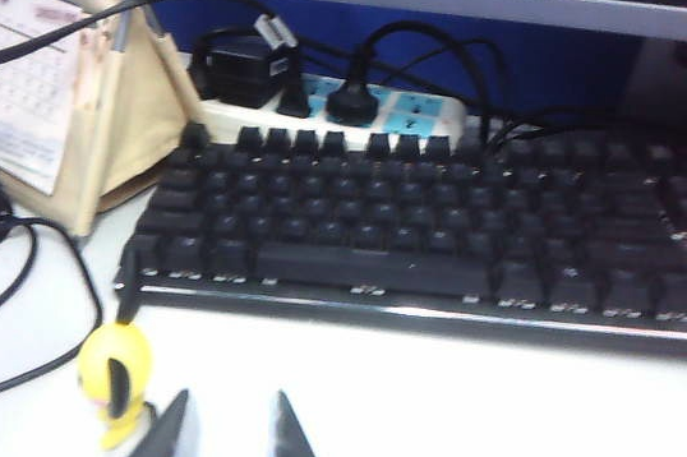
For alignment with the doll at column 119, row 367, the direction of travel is left.
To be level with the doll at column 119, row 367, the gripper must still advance 8.5 cm.
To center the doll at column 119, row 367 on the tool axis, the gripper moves 5.3 cm to the left and 8.7 cm down.
